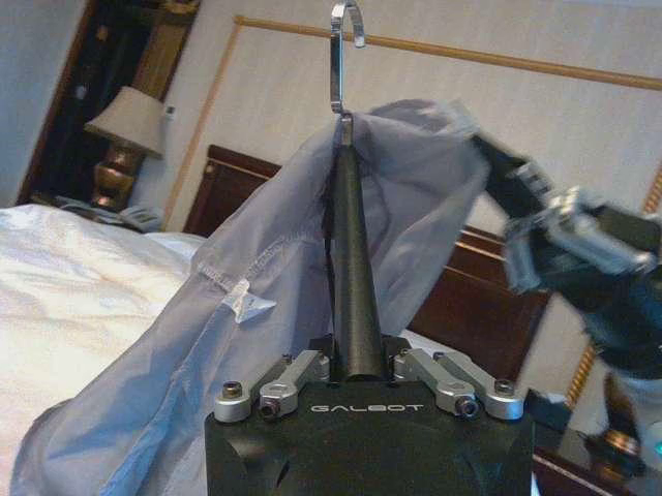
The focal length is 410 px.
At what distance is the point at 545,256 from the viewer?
0.242 metres

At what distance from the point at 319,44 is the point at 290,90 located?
11.56 inches

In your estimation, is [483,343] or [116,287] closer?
[116,287]

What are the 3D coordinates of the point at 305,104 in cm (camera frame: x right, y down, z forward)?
(-15.3, -81.5, 223.3)

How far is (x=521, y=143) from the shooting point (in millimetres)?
1776

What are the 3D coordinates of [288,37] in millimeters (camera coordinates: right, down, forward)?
(-263, -1246, 2338)

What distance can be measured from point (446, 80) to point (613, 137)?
0.762 metres

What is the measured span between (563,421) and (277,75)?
84.96 inches

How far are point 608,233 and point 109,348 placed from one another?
766 millimetres

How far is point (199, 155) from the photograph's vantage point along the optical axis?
97.63 inches

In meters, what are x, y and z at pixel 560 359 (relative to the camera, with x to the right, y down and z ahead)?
(0.905, 0.424, 1.616)

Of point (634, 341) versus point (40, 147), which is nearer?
point (634, 341)

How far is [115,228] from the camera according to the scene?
160.5cm

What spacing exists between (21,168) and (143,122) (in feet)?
5.211

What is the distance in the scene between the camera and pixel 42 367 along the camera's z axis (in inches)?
23.69

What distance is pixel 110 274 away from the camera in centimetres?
113.8

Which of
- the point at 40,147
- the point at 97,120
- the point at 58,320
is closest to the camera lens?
the point at 58,320

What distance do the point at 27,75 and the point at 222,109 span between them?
1.738 m

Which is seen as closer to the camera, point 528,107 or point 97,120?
point 528,107

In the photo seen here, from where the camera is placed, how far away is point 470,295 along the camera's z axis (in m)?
1.741

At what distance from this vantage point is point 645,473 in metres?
1.273

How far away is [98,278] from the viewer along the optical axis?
1.105 m

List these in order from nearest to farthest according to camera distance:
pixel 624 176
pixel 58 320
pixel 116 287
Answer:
pixel 58 320 → pixel 116 287 → pixel 624 176
